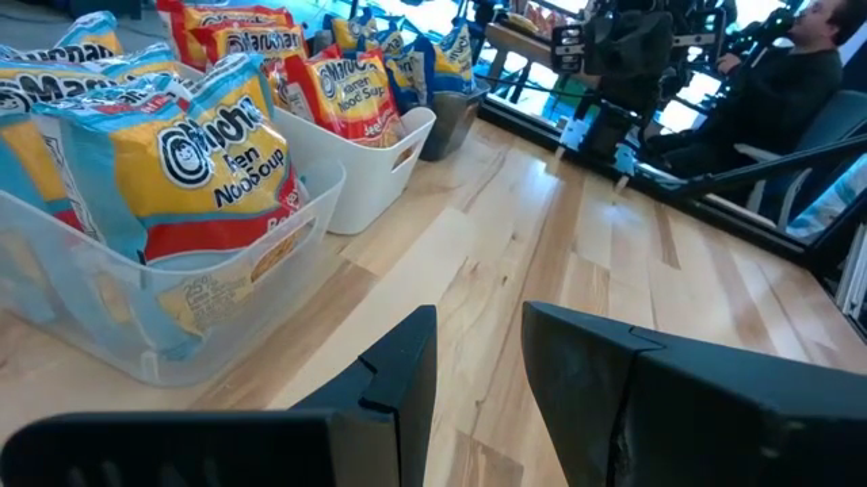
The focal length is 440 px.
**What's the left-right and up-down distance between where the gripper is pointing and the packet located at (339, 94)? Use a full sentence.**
Aligning the claw with the packet located at (339, 94) in the gripper's own frame takes 8.5 centimeters to the left and 5.2 centimeters up.

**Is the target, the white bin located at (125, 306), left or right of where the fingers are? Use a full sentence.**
To bring the tool in line with the white bin located at (125, 306), nudge it left.

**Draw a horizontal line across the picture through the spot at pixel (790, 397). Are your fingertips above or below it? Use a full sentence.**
The fingertips appear above the spot at pixel (790, 397) in the picture.

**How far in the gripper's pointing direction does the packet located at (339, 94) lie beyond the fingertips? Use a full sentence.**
Along the gripper's pointing direction, the packet located at (339, 94) lies ahead of the fingertips by 25.0 centimeters.

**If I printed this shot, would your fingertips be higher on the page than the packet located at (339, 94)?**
No.

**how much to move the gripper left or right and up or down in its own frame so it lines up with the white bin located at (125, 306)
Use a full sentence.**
Move the gripper 13.8 centimeters to the left and 2.8 centimeters down.

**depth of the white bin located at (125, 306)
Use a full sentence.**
Seen from the camera, the white bin located at (125, 306) lies at a depth of 17.8 centimeters.

